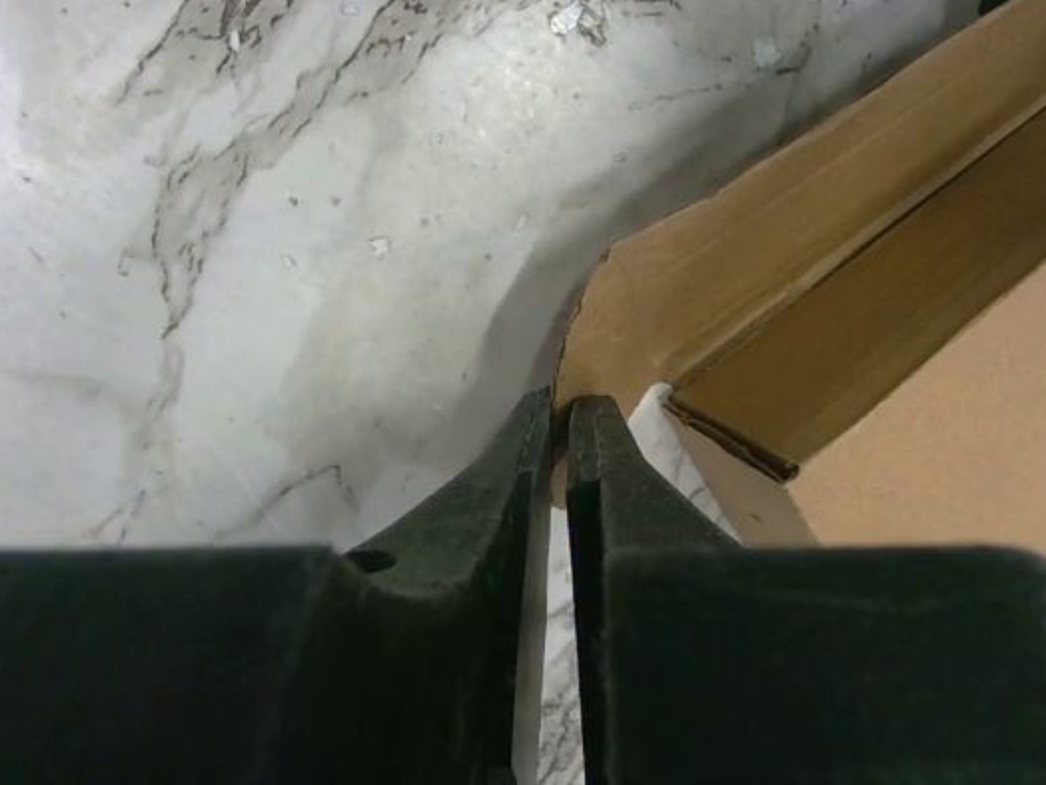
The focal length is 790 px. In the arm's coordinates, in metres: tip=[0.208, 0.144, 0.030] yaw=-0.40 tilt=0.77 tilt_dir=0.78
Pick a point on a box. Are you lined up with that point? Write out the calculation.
Box: at (945, 324)
Spot straight below the gripper: (534, 379)
Gap right in the picture ≈ 0.062 m
Gap up in the picture ≈ 0.017 m
Picture right, in the arm's axes = (cos(yaw), sin(yaw)) = (cos(-0.40), sin(-0.40)) = (0.921, -0.389)
Picture up, in the arm's axes = (-sin(yaw), cos(yaw)) = (0.389, 0.921)
Move = gap right × picture right + gap up × picture up = 0.062 × (0.921, -0.389) + 0.017 × (0.389, 0.921) = (0.064, -0.008) m
New position = tip + move = (0.208, 0.144) + (0.064, -0.008) = (0.272, 0.136) m
Distance to move = √(0.064² + (-0.008)²) = 0.064 m
Lined up (within 0.02 m)? 0.064 ≥ 0.02, so no
